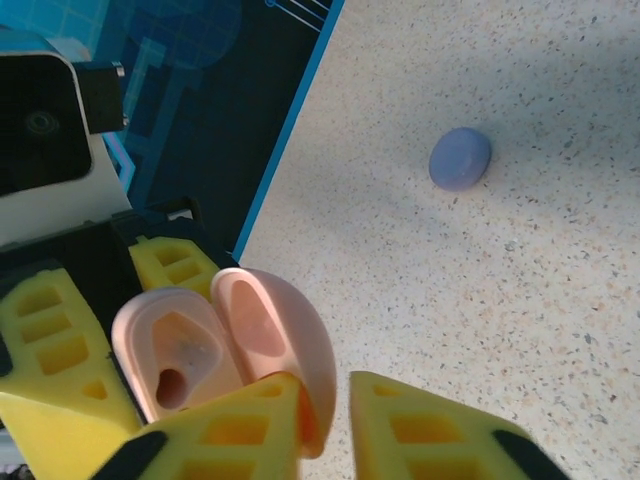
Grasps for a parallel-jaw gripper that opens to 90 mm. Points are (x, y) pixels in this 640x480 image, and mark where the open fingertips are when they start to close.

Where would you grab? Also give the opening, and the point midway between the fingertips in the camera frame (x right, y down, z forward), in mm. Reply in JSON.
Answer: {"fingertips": [[439, 202], [492, 121]], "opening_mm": 70, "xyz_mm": [110, -62, 300]}

